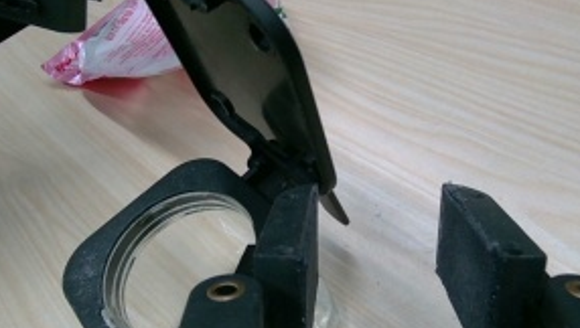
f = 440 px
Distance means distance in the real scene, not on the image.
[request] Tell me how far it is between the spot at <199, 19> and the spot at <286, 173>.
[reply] 6.0 centimetres
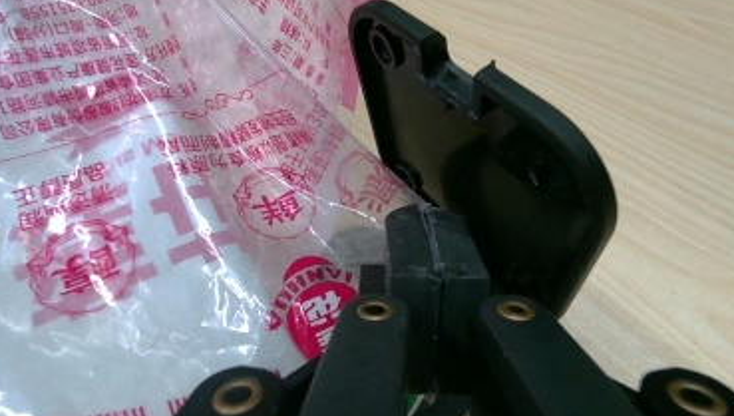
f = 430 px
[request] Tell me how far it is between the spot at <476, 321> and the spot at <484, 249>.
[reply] 2.9 centimetres
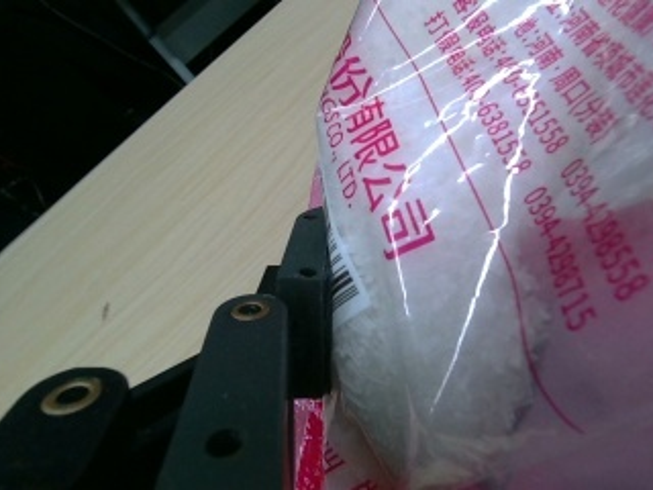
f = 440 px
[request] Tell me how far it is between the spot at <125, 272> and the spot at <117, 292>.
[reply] 1.8 centimetres
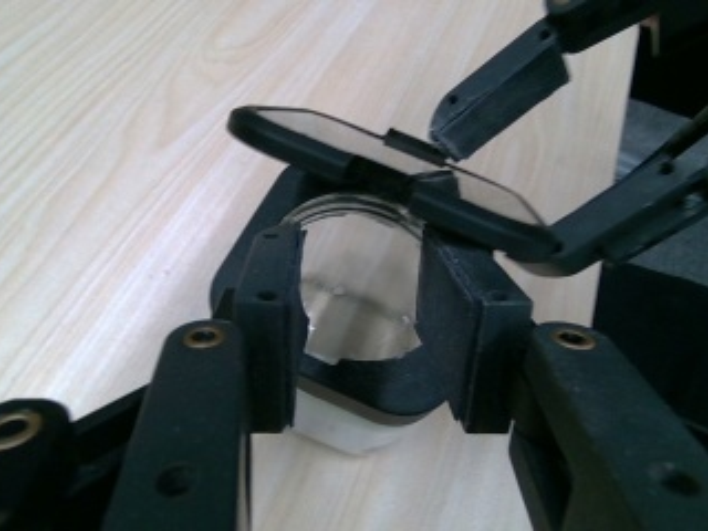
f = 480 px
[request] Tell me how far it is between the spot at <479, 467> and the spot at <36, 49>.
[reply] 33.8 centimetres
